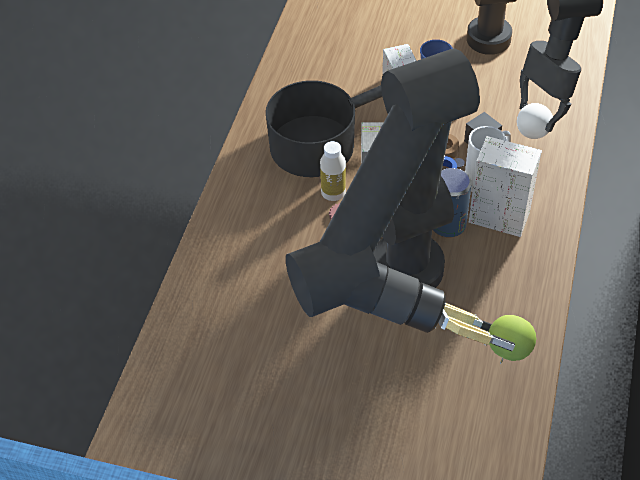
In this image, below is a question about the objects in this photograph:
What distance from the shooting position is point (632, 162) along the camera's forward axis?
9.792 ft

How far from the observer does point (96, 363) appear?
8.589 ft

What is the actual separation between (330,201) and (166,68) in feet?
4.563

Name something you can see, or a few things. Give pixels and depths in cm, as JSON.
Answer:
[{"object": "box", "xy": [504, 185], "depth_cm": 189.2}, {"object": "bottle", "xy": [333, 172], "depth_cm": 198.2}]

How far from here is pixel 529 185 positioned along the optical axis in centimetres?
186.8

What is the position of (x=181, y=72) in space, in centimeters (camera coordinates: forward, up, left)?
(325.8, 50.1, 41.4)

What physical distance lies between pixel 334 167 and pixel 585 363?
956mm

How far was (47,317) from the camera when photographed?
2707 millimetres

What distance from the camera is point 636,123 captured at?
10.097 feet

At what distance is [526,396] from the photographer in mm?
1769

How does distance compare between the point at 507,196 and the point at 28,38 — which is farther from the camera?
the point at 28,38

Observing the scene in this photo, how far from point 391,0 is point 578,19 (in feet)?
2.022

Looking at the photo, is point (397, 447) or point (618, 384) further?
point (618, 384)

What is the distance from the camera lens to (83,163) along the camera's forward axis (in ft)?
9.952

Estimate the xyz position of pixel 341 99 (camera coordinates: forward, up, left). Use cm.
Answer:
(211.3, 27.2, -4.2)

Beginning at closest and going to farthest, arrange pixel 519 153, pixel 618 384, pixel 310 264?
1. pixel 310 264
2. pixel 519 153
3. pixel 618 384

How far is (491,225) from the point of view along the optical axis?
1.983 m

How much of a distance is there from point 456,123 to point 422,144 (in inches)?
25.38
